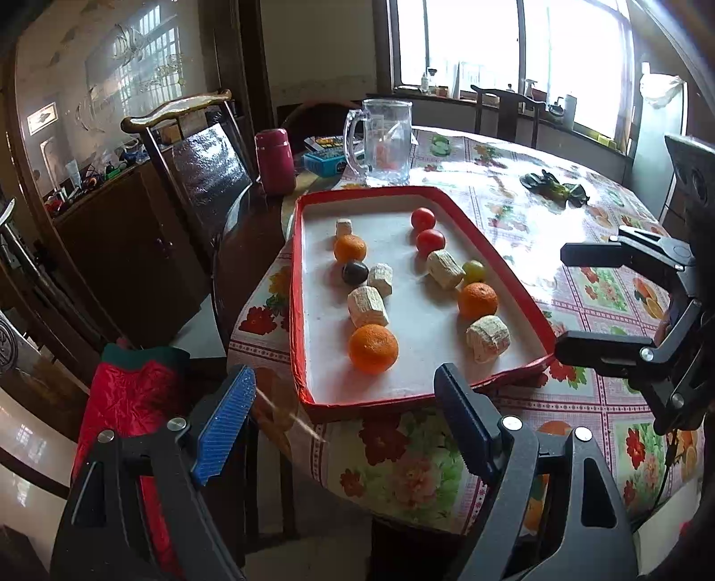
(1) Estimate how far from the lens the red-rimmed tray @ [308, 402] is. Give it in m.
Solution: 0.154
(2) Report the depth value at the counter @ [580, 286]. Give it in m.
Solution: 0.250
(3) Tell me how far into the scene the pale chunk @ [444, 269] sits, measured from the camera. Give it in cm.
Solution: 24.9
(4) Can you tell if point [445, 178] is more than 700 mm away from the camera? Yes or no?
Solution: no
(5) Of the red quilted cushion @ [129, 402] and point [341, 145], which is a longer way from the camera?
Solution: point [341, 145]
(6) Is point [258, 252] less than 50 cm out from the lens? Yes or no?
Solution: yes
